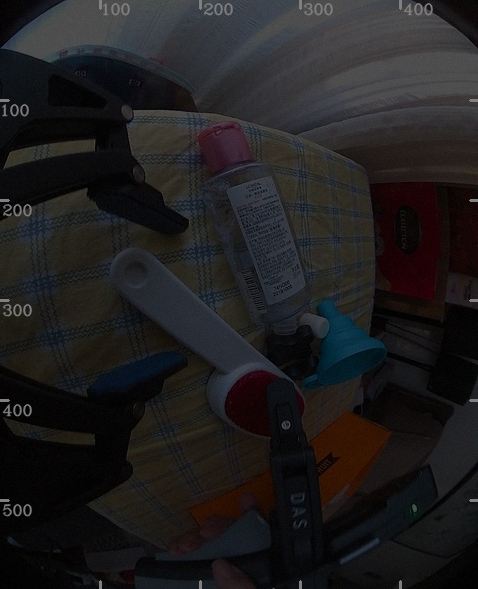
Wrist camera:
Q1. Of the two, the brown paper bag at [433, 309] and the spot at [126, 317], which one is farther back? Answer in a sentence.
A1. Ranking the brown paper bag at [433, 309] and the spot at [126, 317] by depth, the farther comes out as the brown paper bag at [433, 309].

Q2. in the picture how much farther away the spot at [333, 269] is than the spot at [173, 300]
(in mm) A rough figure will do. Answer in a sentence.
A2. The difference in camera distance, the spot at [333, 269] minus the spot at [173, 300], is 100 mm.

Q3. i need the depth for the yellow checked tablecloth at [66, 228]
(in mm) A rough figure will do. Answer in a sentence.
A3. Relative to the camera, the yellow checked tablecloth at [66, 228] sits at a depth of 86 mm.

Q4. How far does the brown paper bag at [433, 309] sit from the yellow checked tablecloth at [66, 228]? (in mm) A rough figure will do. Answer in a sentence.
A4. A straight line from the yellow checked tablecloth at [66, 228] to the brown paper bag at [433, 309] would be 738 mm long.

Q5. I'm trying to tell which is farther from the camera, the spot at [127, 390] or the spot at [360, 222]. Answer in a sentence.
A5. Looking at the spot at [127, 390] and the spot at [360, 222], the one further back is the spot at [360, 222].

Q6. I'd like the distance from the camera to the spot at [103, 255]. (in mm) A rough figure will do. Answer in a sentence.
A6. Along the camera's viewing axis, the spot at [103, 255] is 101 mm out.

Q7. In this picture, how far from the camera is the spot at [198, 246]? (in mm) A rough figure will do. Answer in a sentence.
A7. The camera sees the spot at [198, 246] at a depth of 131 mm.

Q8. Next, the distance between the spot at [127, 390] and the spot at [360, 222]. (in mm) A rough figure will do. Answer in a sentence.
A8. Measured point to point, the spot at [127, 390] and the spot at [360, 222] are 267 mm apart.

